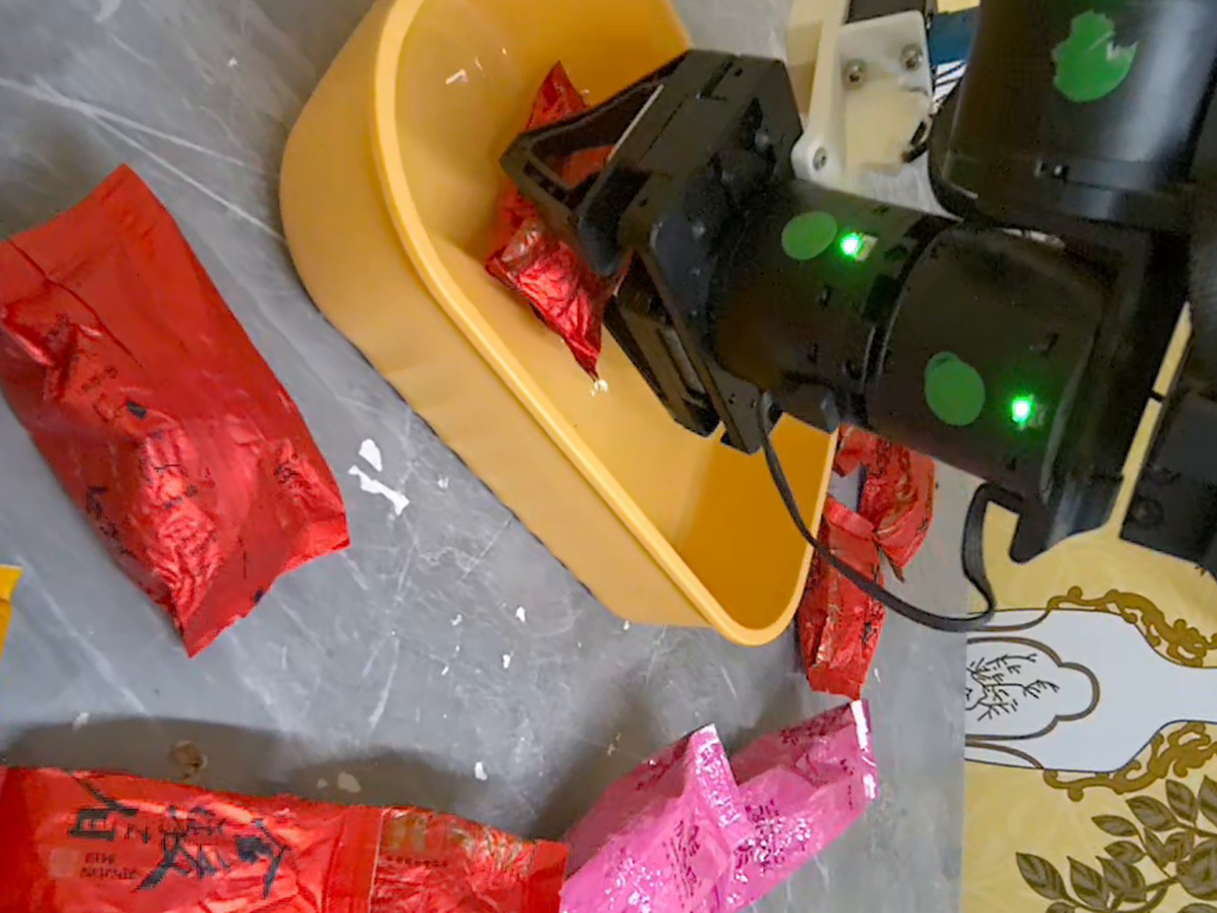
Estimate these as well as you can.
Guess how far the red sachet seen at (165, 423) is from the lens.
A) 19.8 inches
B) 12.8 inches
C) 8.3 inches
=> C
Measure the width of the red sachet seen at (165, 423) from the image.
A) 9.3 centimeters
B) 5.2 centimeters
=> B
